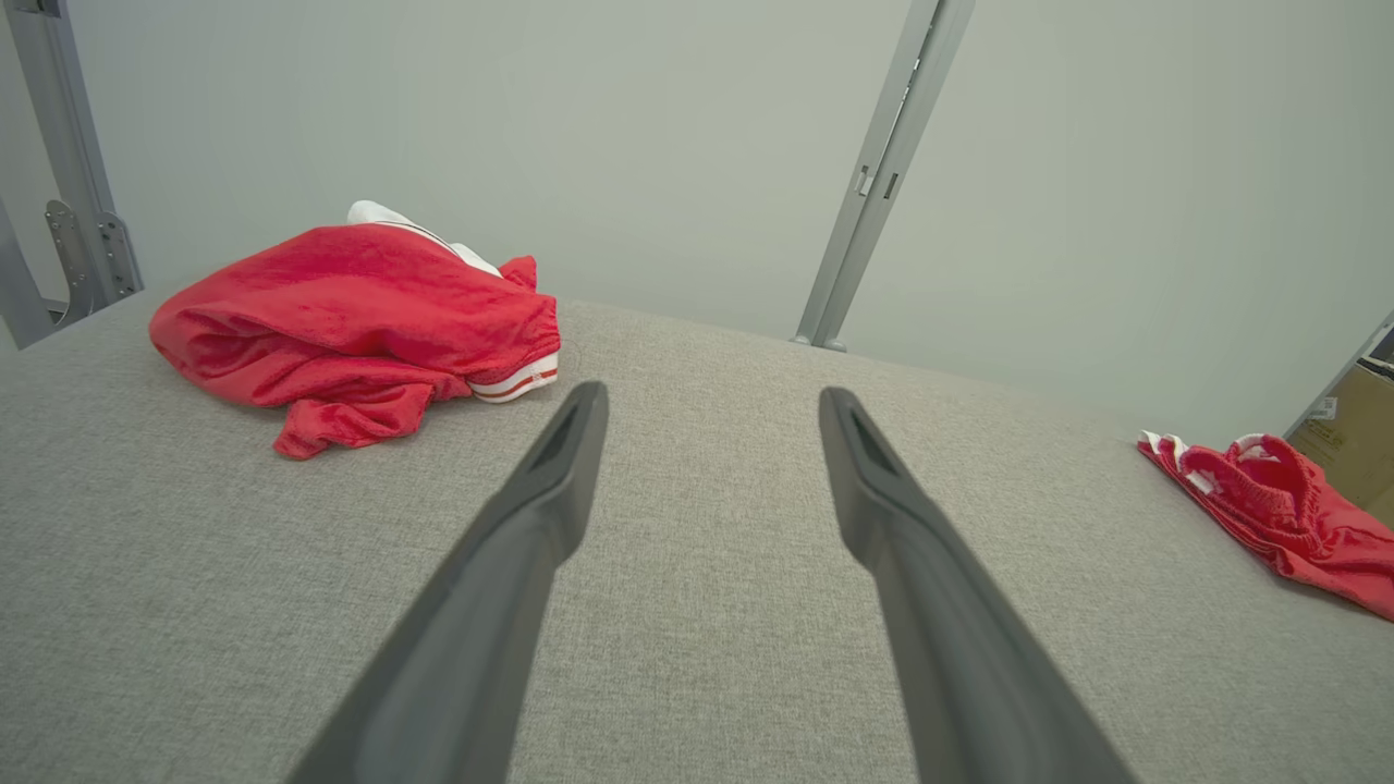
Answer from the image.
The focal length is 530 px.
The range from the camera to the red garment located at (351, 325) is 25.8 cm.
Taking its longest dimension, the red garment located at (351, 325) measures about 20.0 cm.
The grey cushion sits 19.4 cm from the camera.
